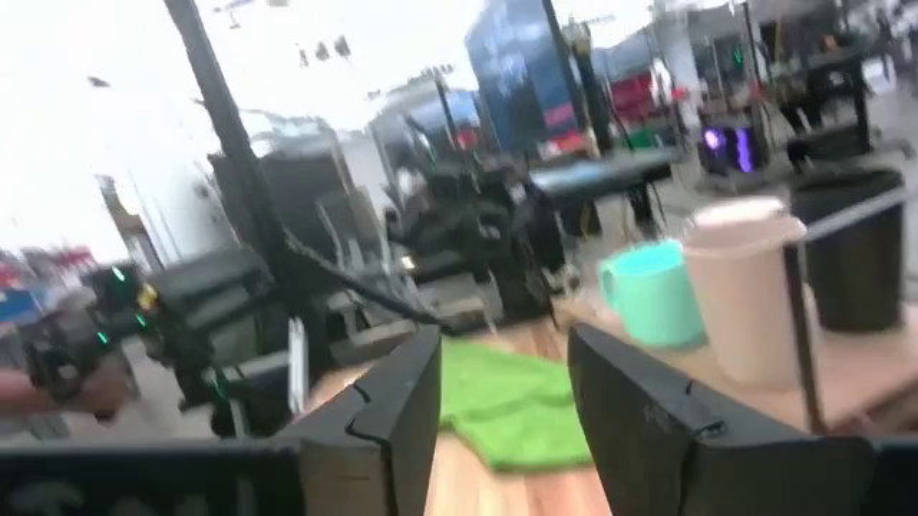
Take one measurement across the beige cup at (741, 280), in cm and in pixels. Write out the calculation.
Actual size ≈ 13.3 cm
Endpoints: (736, 381), (745, 222)
Size in pixels = √((745 - 736)² + (381 - 222)²) = 159 px
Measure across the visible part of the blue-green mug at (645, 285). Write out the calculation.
Actual size ≈ 10.9 cm
Endpoints: (634, 249), (664, 348)
Size in pixels = √((664 - 634)² + (348 - 249)²) = 103 px
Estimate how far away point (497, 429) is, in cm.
48.8
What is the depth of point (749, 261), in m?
0.331
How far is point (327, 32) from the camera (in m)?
3.443
